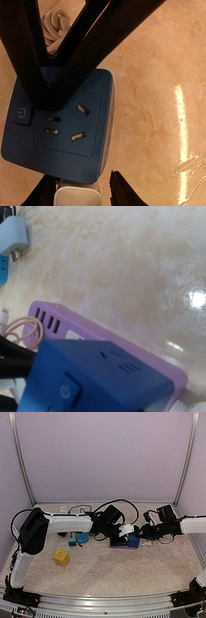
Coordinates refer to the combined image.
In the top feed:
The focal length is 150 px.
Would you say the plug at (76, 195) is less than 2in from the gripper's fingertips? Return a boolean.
true
